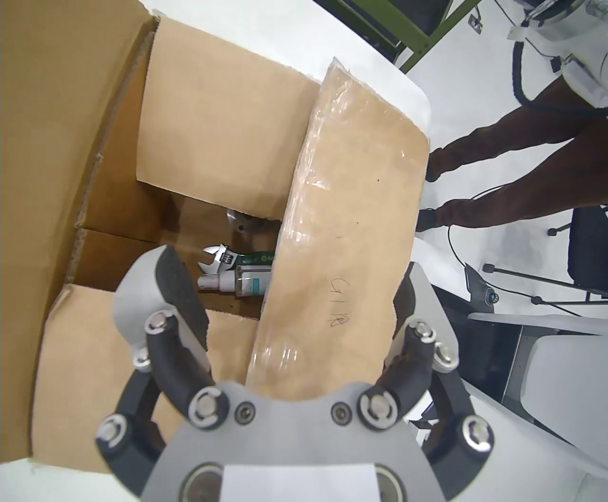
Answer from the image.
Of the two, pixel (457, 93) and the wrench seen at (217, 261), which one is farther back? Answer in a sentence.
As for pixel (457, 93) and the wrench seen at (217, 261), the farther away is pixel (457, 93).
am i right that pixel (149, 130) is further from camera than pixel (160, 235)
no
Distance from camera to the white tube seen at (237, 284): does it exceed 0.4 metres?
no
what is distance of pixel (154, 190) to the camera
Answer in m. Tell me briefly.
Along the camera's viewing axis, pixel (154, 190) is 0.23 metres out.
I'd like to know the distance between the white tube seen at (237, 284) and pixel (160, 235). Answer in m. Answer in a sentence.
A straight line from the white tube seen at (237, 284) to pixel (160, 235) would be 0.11 metres long.
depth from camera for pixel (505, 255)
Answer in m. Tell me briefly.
The depth at pixel (505, 255) is 1.34 metres.
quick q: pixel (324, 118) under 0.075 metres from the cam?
no
